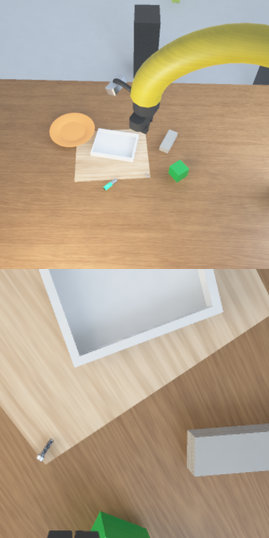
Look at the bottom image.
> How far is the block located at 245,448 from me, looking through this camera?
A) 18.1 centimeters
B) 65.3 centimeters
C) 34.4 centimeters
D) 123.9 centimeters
C
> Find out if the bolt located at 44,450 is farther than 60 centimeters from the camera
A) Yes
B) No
B
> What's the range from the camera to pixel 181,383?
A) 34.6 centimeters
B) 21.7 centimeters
A
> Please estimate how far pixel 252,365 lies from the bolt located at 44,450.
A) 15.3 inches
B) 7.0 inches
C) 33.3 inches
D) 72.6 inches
B
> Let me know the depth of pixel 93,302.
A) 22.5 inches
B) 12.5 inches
B
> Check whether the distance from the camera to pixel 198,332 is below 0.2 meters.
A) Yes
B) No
B
